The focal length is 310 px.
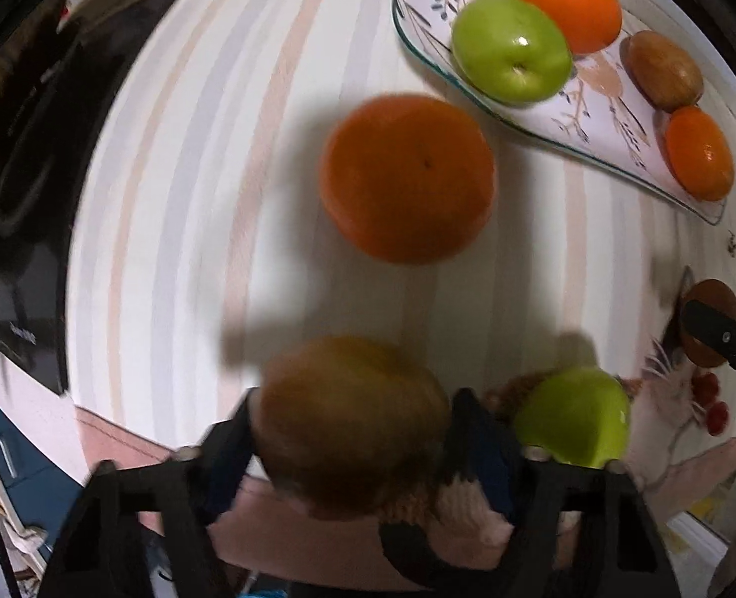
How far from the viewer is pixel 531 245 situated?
5.00 inches

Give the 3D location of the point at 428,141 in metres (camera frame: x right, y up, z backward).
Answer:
(0.018, 0.046, -0.080)

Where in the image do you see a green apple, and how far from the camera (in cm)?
(573, 418), 8.8 cm

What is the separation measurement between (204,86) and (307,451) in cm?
19.7

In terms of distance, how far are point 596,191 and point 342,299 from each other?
0.148 meters

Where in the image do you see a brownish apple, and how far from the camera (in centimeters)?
(351,421), 7.7 centimeters

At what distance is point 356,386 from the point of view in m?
0.083

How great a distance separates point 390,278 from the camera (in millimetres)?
129

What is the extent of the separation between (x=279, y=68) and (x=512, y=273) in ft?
0.537

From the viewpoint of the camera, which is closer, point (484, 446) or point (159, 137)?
point (484, 446)

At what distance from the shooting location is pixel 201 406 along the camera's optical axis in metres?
0.132

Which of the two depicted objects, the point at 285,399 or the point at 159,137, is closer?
the point at 285,399

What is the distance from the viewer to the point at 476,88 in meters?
0.107

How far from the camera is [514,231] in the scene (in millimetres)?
127

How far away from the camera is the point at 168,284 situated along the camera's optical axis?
13.2 centimetres

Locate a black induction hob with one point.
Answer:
[32, 181]

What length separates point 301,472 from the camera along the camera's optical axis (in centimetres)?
7.5

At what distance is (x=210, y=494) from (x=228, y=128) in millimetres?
162

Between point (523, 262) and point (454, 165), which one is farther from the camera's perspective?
point (523, 262)

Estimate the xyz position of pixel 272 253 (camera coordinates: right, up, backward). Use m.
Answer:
(-0.042, 0.020, -0.130)

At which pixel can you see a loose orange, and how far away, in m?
(406, 178), 0.081 m
